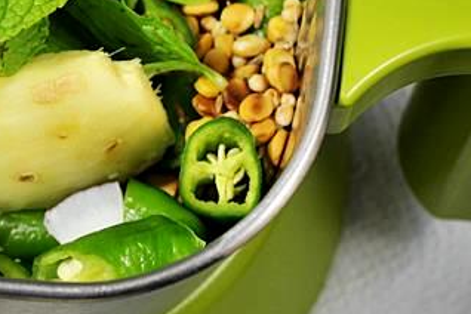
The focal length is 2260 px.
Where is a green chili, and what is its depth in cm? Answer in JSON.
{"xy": [119, 252], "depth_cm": 32.7}
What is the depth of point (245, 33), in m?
0.359
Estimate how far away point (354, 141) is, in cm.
39.7
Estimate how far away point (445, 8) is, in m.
0.321
